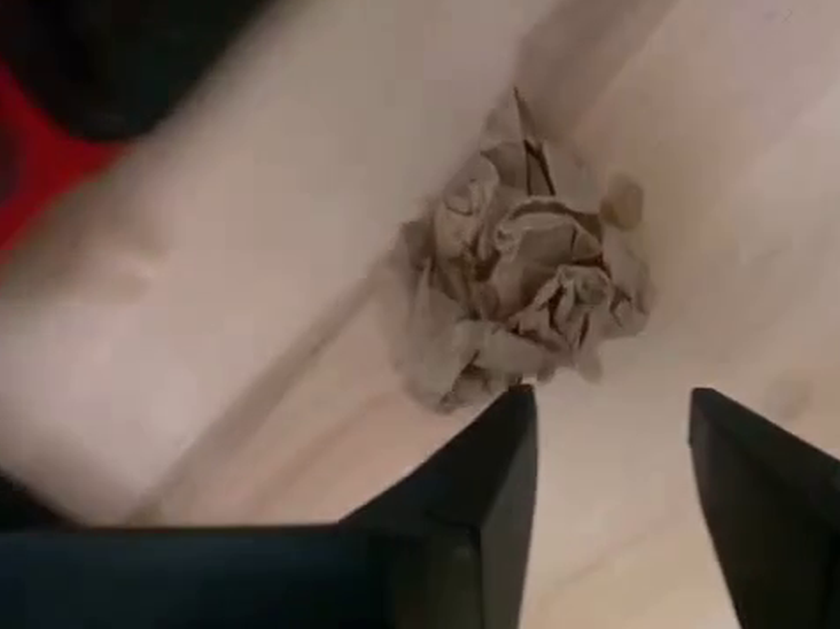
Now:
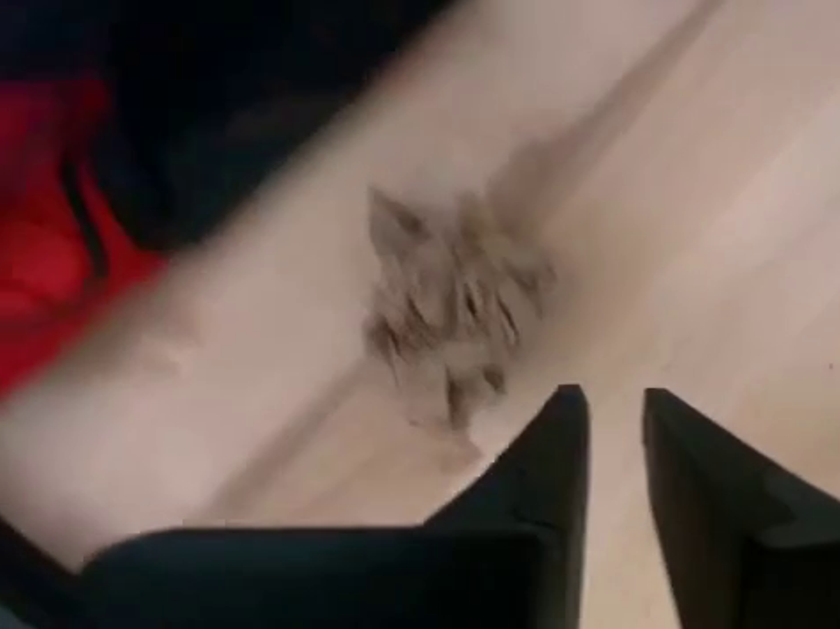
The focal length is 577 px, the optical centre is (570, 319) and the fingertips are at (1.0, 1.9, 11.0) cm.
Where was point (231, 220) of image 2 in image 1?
[190, 103]
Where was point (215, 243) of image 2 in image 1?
[175, 129]
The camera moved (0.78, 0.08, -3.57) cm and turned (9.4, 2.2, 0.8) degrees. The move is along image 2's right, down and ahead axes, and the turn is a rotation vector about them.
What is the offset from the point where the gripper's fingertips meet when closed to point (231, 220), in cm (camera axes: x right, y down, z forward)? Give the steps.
Match in image 1: (190, 103)
Lens distortion: small
With the camera's turn undone = (190, 103) rotated by (-9.4, -2.2, -0.8) degrees = (174, 207)
Disparity in x = 174 - 231 = -57 px
Pixels from centre = 174 - 570 = -396 px
Depth = (focal length · move right - pixels from centre · move ahead) / disparity = (577 · 0.78 - (-396) · (-3.57)) / (-57) = (450.06 - 1413.72) / (-57) = -963.66 / (-57) = 16.9 cm
Right of the camera = (x - centre x) · depth / focal length = (231 - 570) · 16.9 / 577 = -9.9 cm
Down from the camera = (y - centre y) · depth / focal length = (220 - 319) · 16.9 / 577 = -2.9 cm
From the fingertips = (right, down, depth) - fingertips = (-9.9, -2.9, 16.9) - (1.0, 1.9, 11.0) = (-10.9, -4.8, 5.9) cm
Between the fingers? no
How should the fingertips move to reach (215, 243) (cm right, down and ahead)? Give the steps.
Match in image 1: (175, 129)
Lens distortion: small
With the camera's turn undone = (175, 129) rotated by (-9.4, -2.2, -0.8) degrees = (156, 231)
Disparity in x = 156 - 215 = -59 px
Pixels from centre = 156 - 570 = -414 px
Depth = (focal length · move right - pixels from centre · move ahead) / disparity = (577 · 0.78 - (-414) · (-3.57)) / (-59) = (450.06 - 1477.98) / (-59) = -1027.92 / (-59) = 17.4 cm
Right of the camera = (x - centre x) · depth / focal length = (215 - 570) · 17.4 / 577 = -10.7 cm
Down from the camera = (y - centre y) · depth / focal length = (243 - 319) · 17.4 / 577 = -2.3 cm
From the fingertips = (right, down, depth) - fingertips = (-10.7, -2.3, 17.4) - (1.0, 1.9, 11.0) = (-11.7, -4.2, 6.4) cm
Between the fingers? no
